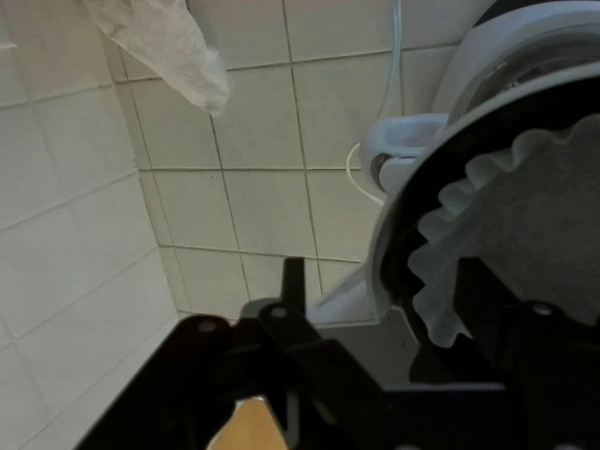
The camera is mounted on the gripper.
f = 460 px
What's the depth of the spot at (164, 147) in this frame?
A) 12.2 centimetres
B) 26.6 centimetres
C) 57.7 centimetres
C)
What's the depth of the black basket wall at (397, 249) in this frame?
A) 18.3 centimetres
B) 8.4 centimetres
A)
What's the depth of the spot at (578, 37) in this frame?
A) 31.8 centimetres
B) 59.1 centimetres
A)
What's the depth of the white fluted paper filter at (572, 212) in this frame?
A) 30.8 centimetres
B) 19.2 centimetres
B)
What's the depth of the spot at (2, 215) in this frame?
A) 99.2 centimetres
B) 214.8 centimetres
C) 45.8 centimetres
C)
